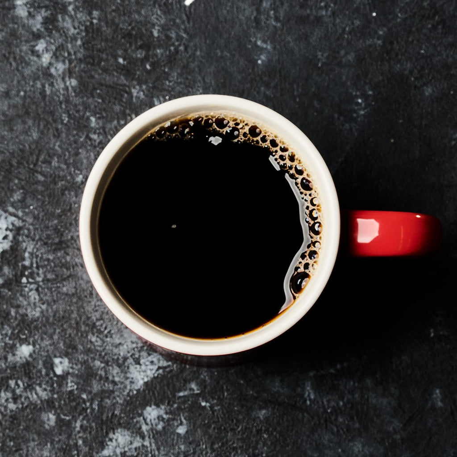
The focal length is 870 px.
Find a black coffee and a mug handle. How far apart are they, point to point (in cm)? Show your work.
Black coffee: at (209, 226), depth ≈ 29.8 cm
Mug handle: at (389, 233), depth ≈ 27.6 cm
Gap across the image ≈ 5.7 cm
Depth gap = 29.8 - 27.6 = 2.2 cm
Straight-line distance = √(gap across the image² + depth gap²) = √(5.7² + 2.2²) = 6.1 cm
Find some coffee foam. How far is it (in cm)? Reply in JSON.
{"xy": [281, 162], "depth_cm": 30.1}
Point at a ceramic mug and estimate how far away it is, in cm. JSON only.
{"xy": [351, 237], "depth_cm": 28.0}
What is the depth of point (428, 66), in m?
0.343
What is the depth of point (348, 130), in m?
0.339
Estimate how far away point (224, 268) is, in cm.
29.9
